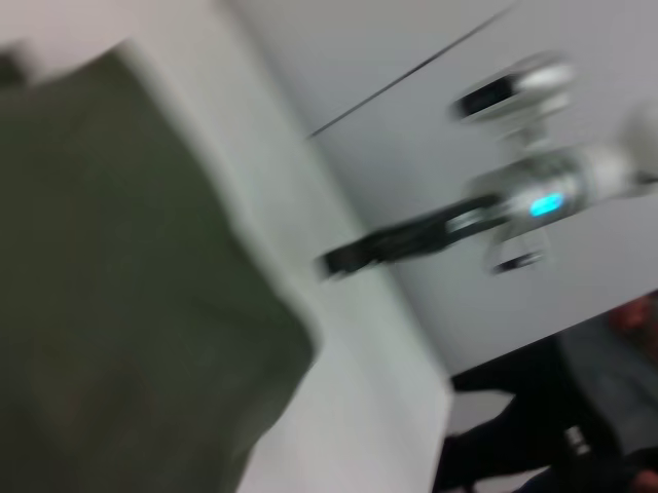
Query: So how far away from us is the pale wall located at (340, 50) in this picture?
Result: 805 millimeters
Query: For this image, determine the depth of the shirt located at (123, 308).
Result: 262 millimeters
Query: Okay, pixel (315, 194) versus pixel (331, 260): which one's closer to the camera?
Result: Pixel (331, 260)
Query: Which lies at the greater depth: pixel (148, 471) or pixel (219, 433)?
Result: Pixel (219, 433)
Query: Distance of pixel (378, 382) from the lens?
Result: 576 millimeters
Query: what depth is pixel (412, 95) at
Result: 791 millimeters
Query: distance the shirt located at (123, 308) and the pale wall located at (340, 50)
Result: 620 millimeters
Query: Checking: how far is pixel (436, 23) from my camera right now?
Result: 769 millimeters
